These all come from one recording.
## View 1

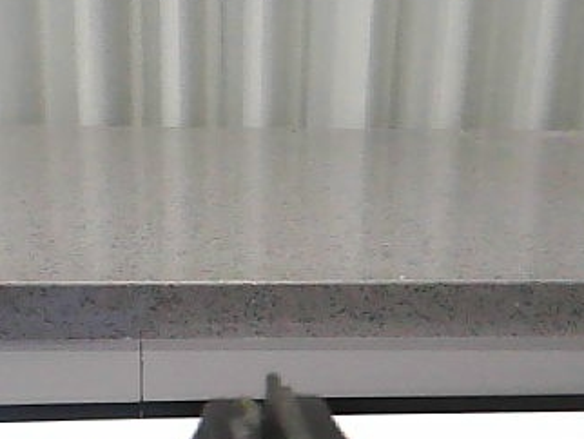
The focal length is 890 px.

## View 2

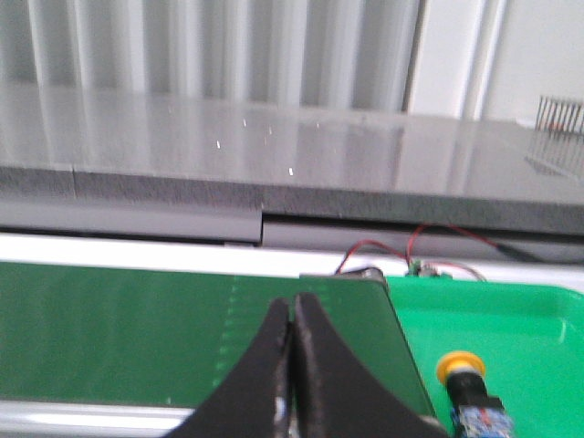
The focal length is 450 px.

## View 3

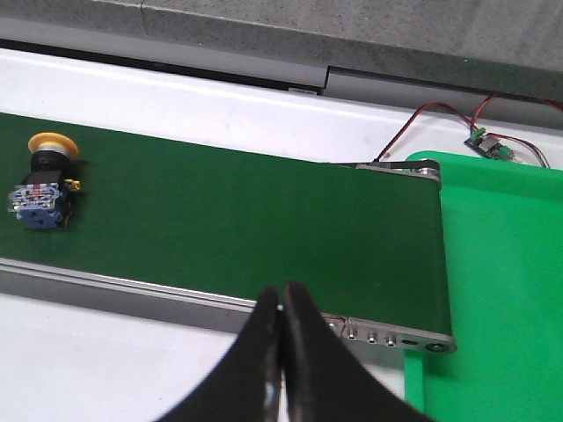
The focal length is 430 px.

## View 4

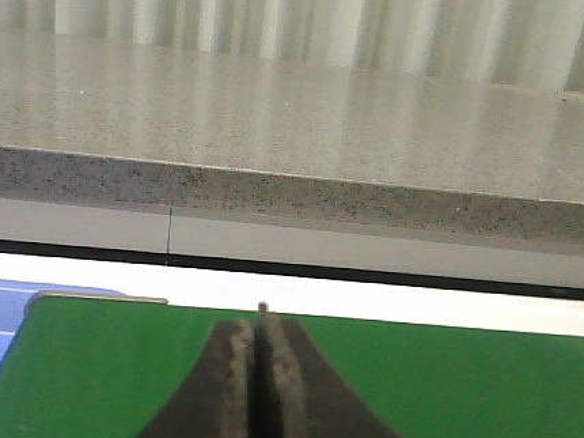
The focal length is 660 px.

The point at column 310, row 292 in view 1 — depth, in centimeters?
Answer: 57.3cm
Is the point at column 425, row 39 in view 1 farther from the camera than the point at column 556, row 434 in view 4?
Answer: yes
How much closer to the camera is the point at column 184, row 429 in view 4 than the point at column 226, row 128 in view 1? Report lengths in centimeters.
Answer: 106.0cm
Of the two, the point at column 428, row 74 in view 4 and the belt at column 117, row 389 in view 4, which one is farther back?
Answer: the point at column 428, row 74 in view 4
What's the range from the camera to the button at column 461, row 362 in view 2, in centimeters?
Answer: 36.4cm
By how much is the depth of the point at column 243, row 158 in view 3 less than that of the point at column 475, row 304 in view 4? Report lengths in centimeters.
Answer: 17.7cm
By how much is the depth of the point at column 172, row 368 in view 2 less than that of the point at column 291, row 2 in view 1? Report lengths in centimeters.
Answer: 80.8cm
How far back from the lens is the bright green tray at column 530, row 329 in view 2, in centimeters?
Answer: 45.9cm
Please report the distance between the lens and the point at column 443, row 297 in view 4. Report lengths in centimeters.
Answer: 59.2cm
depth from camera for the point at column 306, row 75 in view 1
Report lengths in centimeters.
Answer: 111.8cm
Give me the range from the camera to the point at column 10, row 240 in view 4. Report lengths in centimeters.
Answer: 57.5cm
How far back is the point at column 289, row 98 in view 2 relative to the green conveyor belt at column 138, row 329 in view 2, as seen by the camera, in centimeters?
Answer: 69.8cm
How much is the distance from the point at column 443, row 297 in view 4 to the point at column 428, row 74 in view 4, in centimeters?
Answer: 60.9cm
